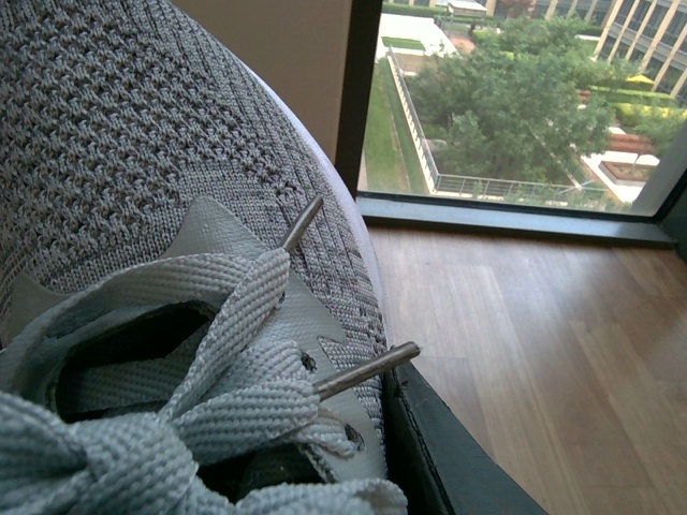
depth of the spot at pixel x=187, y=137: 94 millimetres
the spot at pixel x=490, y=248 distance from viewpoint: 1029 millimetres
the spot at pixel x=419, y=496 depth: 69 millimetres
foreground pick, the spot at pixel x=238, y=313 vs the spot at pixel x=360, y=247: the spot at pixel x=238, y=313
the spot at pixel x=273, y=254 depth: 80 millimetres
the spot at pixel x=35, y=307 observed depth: 83 millimetres
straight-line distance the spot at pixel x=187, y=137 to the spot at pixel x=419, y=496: 85 millimetres
